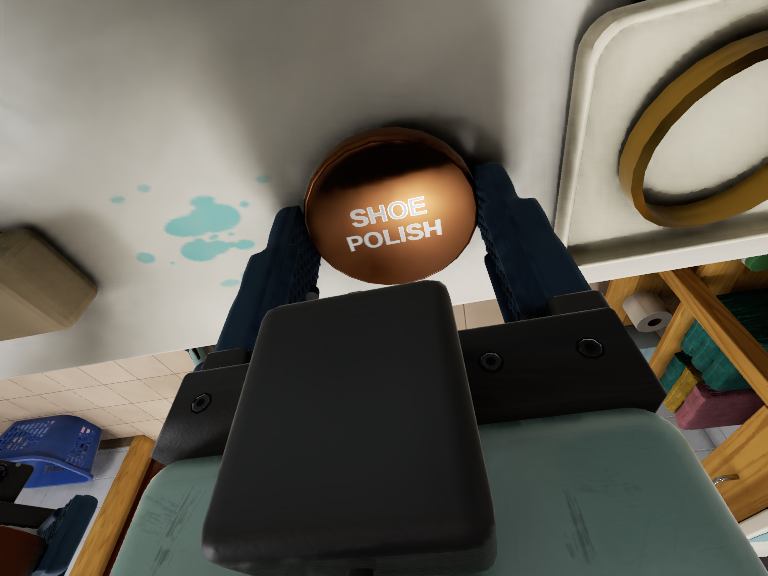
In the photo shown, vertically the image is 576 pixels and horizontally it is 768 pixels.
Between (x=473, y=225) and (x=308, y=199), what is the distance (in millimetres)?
69

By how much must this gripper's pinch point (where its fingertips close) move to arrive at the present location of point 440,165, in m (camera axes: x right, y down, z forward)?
(0.018, -0.013, -0.022)

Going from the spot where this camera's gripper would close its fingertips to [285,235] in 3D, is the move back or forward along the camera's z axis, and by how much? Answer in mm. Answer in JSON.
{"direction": "back", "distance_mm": 19}

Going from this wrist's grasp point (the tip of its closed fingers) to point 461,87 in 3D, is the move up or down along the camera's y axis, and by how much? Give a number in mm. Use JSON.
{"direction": "up", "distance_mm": 39}

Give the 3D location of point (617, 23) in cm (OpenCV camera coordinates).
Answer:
(6.7, -7.6, 10.3)

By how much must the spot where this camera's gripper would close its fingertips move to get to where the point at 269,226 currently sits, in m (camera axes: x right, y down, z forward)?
(-0.056, 0.003, 0.012)

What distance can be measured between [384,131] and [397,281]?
0.070 meters

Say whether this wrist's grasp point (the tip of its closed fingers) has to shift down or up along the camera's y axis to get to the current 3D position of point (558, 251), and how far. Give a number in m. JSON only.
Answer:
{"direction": "down", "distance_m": 0.022}

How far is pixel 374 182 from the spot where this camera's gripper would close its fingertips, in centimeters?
2.1

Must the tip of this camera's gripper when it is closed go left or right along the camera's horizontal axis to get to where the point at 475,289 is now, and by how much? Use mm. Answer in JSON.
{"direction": "right", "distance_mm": 48}

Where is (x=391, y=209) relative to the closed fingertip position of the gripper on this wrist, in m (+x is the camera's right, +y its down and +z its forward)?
(0.000, 0.000, -0.010)

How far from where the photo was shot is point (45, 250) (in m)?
0.165

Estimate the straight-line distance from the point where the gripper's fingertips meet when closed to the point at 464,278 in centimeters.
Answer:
6.1

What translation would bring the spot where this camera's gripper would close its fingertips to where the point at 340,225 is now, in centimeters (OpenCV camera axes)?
(-2.1, 0.6, -0.4)

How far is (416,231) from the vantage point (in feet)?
0.502

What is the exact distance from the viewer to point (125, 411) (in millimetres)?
2059

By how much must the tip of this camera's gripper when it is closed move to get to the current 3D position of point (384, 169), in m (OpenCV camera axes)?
(-0.003, -0.012, -0.021)

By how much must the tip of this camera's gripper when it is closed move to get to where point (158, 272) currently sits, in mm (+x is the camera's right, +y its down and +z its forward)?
(-119, 24, 31)

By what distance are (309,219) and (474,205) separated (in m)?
0.068

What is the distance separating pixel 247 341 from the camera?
10.0 cm
